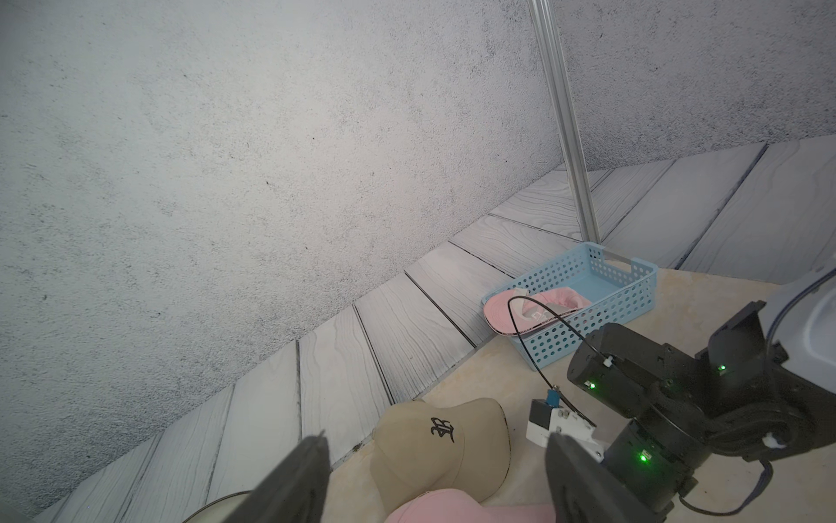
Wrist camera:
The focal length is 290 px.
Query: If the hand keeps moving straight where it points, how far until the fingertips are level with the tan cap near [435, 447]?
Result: 21.6 cm
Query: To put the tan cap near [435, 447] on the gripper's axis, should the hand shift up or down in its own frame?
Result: Down
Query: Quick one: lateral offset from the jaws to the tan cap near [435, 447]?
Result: Right by 1.1 cm
